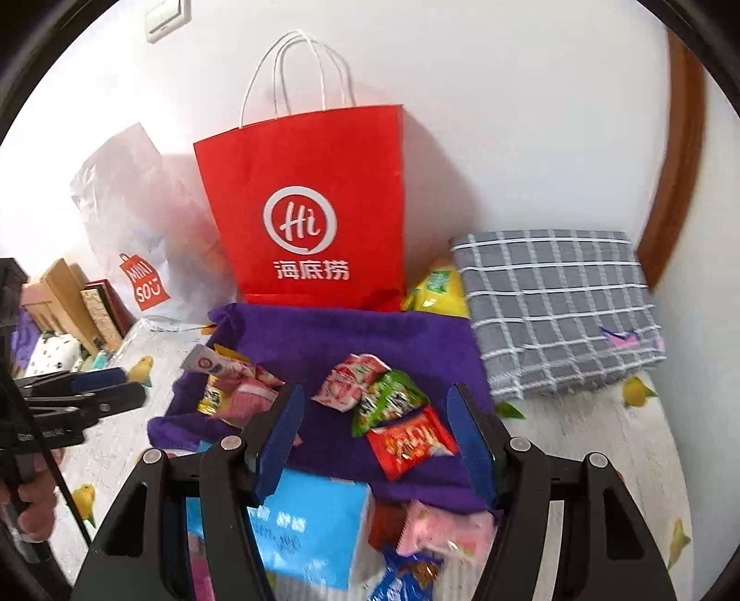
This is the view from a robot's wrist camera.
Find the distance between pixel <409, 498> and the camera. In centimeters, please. roughly 19.7 cm
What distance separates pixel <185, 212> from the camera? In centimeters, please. roughly 30.9 cm
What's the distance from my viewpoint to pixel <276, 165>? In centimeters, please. roughly 24.8 cm
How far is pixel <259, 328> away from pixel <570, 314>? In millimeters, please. roughly 427 mm
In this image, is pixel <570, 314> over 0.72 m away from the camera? no
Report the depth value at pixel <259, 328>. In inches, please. roughly 14.8 in
